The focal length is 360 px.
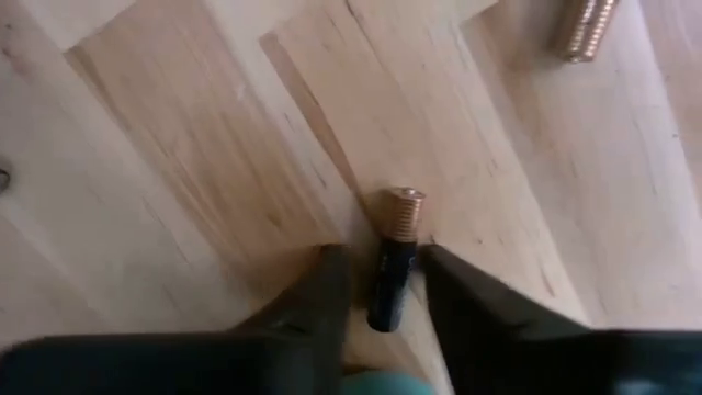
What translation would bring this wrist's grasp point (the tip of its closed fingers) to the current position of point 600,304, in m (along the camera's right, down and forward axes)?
(0.068, 0.015, 0.005)

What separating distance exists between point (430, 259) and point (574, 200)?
4.5 cm

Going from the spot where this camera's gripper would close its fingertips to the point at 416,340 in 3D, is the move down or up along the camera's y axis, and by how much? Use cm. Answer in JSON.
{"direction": "down", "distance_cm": 2.6}

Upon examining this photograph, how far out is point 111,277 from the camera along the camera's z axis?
9.7 centimetres

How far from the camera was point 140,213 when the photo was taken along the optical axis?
9.2 cm

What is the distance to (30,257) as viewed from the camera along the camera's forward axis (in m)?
0.093

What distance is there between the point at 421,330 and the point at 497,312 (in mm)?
51

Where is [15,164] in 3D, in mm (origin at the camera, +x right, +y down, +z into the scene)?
(-82, -8, 85)

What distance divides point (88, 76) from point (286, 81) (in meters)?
0.045

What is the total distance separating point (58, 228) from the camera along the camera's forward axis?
91 millimetres

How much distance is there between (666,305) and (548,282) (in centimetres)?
4.4

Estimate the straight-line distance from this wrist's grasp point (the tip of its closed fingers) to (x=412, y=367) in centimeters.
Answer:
3.8

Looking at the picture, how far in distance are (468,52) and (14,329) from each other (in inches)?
5.66

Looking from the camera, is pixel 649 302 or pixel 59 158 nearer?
pixel 59 158

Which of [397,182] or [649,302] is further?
[649,302]

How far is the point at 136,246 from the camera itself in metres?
0.095

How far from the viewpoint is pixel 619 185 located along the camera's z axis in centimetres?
10.0

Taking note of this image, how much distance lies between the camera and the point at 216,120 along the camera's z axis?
86 millimetres

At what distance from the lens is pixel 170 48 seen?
8.0 centimetres

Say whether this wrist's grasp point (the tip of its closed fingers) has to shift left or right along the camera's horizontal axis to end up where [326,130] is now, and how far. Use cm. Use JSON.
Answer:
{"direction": "left", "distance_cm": 1.8}

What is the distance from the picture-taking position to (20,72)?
0.260 feet

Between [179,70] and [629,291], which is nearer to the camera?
[179,70]

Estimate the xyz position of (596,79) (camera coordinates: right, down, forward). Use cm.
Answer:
(6.1, -3.0, 9.0)

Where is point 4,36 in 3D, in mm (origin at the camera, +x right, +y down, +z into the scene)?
(-76, -35, 77)
